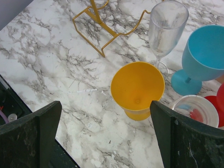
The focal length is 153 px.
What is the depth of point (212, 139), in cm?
5.8
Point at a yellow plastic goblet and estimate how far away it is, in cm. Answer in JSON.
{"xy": [137, 88], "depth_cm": 31.6}
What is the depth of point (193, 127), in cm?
8.0
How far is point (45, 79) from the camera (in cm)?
46.9
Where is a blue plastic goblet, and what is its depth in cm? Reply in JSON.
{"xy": [212, 49], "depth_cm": 28.3}
